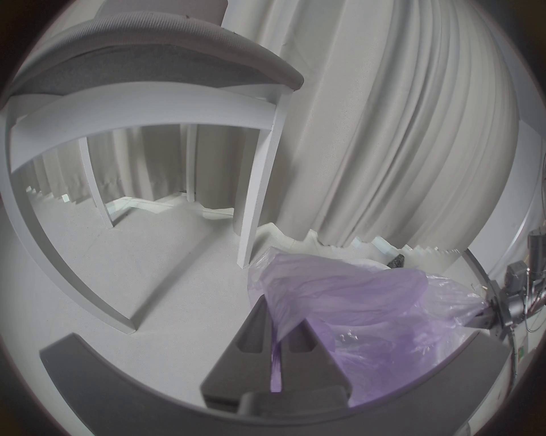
Estimate the camera's range to the point at (337,202).
Somewhere near 47.7 centimeters.

what is distance of the point at (313,227) to the camera
Around 59.0 centimeters.

I want the one farther from the camera, the point at (326,250) or the point at (396,147).
The point at (326,250), by depth.

Could you estimate how far the point at (219,230) is from the camera?
Around 50.8 centimeters.

From the camera, how far is the point at (237,310)?
Estimated at 31.7 centimeters.

i need the depth for the point at (404,214)
Depth: 59.8 centimeters.

